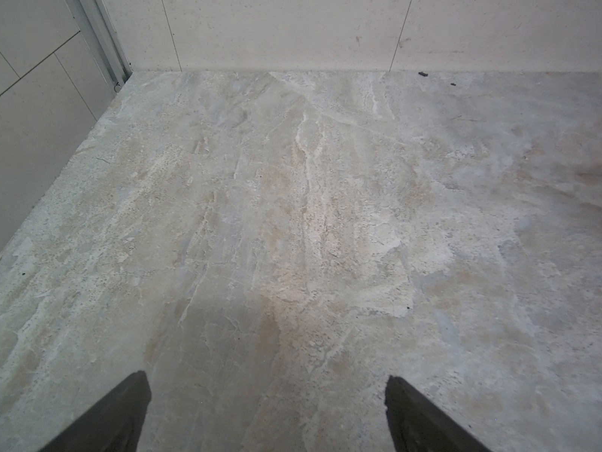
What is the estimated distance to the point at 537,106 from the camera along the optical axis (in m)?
0.306

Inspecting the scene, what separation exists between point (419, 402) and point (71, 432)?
0.102 m

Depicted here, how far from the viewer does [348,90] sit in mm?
313

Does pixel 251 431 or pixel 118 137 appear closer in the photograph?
pixel 251 431

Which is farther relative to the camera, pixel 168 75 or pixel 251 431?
pixel 168 75

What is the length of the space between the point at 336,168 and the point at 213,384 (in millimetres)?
185

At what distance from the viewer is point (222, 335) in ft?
0.494

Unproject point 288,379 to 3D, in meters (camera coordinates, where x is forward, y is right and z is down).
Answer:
(0.141, -0.008, 0.081)

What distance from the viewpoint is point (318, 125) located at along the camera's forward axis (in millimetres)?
273

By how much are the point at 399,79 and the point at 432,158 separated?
5.29 inches

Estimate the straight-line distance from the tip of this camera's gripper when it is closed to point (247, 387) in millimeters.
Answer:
57

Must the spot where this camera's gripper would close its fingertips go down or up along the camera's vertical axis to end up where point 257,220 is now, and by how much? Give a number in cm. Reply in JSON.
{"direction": "up", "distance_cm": 5.8}

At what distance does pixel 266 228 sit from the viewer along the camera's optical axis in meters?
0.196

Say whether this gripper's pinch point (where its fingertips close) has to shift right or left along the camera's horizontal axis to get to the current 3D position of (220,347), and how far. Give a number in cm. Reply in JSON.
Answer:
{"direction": "left", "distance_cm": 3.7}

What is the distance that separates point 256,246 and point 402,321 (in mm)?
107

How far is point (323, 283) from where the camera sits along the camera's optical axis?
0.572ft

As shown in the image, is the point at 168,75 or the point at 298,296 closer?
the point at 298,296

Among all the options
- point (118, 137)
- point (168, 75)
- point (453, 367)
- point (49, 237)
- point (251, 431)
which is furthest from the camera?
point (168, 75)

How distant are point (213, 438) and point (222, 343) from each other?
43 millimetres

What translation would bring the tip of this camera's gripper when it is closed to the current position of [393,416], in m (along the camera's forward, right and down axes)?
(0.000, 0.044, 0.009)

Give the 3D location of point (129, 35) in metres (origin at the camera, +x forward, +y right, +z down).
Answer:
(0.327, -0.235, -0.243)

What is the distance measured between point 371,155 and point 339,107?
78 millimetres

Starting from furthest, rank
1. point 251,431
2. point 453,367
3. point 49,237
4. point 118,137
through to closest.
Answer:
point 118,137
point 49,237
point 453,367
point 251,431

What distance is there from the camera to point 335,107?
0.963 feet

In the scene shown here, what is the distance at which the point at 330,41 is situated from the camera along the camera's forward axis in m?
0.336

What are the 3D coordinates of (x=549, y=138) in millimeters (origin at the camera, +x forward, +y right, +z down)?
(274, 233, -77)

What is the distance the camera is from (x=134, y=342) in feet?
0.472
